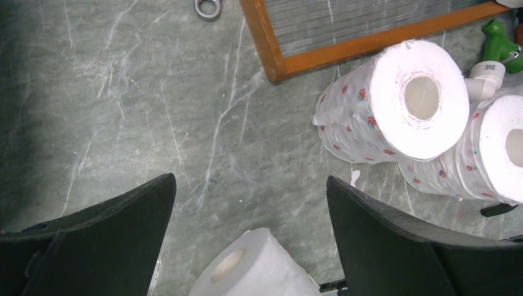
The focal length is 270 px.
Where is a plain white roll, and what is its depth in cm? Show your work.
Location: (391, 115)
Edge pixels: (364, 64), (425, 160)
Span in the image = √((425 - 364)² + (160 - 64)²) = 114 px
True span ≈ 10.4 cm
Depth = focal length · true span / span in the image = 270 · 10.4 / 114 = 24.6 cm
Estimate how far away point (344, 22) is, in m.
0.36
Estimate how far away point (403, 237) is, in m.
0.07
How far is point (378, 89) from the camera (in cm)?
23.2
